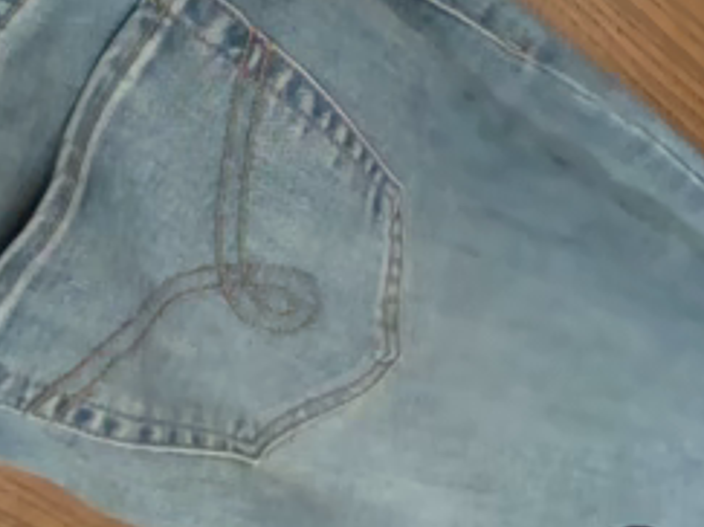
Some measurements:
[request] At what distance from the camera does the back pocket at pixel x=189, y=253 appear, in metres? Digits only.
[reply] 0.295
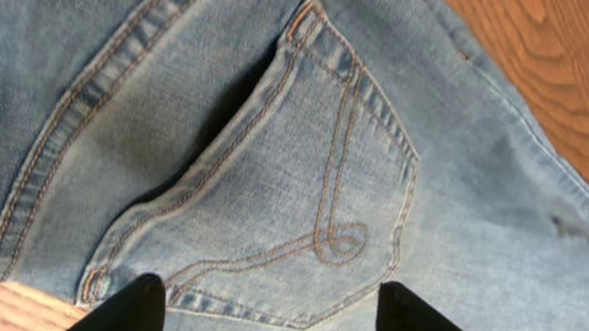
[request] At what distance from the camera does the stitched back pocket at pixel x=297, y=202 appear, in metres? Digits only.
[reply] 0.234
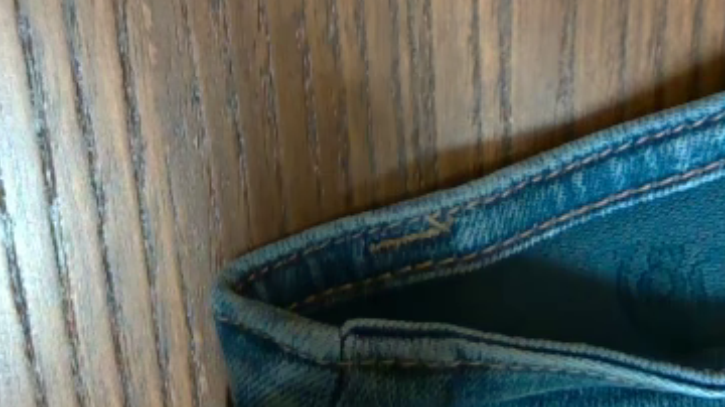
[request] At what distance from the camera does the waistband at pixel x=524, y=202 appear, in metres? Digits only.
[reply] 0.089
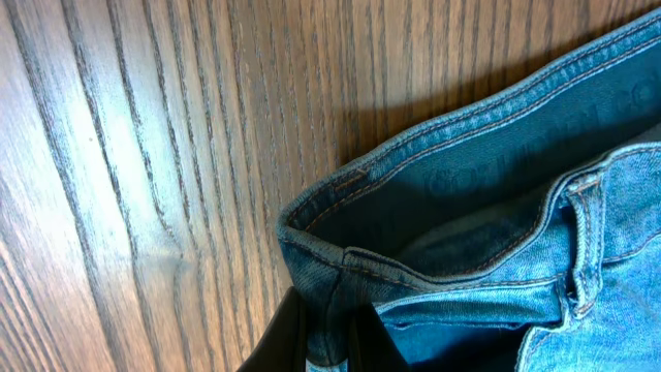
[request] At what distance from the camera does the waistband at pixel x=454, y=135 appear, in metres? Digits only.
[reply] 0.119
